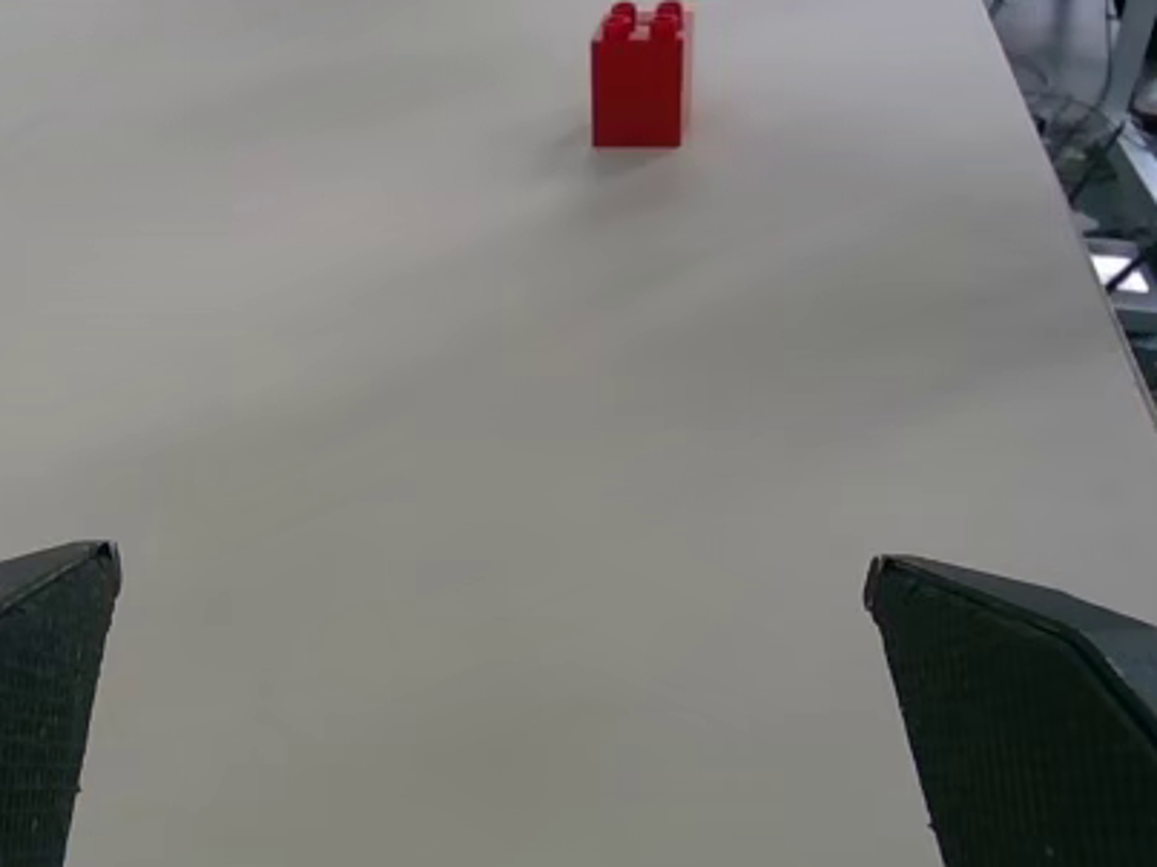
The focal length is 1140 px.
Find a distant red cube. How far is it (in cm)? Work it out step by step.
Position in the image: (638, 73)
Endpoints: (592, 74), (687, 74)
Span in pixels = 687 - 592 = 95 px
True span ≈ 3.5 cm
Distance from the camera = focal length * true span / span in pixels = 1140 * 3.5 / 95 = 42.0 cm
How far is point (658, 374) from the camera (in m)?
0.303
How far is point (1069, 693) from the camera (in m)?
0.074
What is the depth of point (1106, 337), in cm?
29.0
